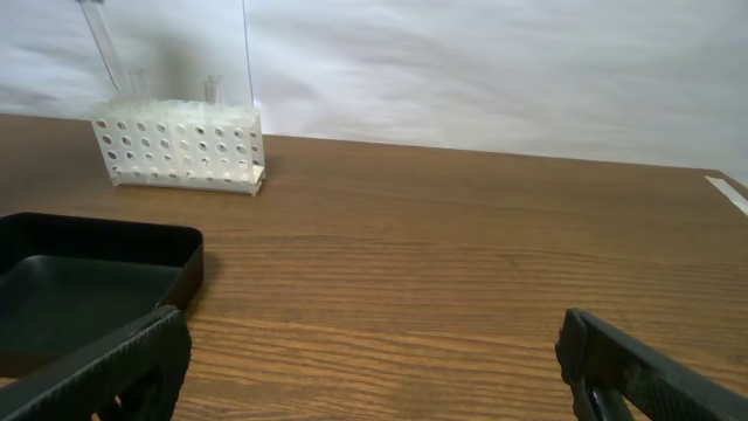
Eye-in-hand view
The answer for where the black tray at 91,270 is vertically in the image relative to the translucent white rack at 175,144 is down.
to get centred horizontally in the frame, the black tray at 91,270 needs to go right.
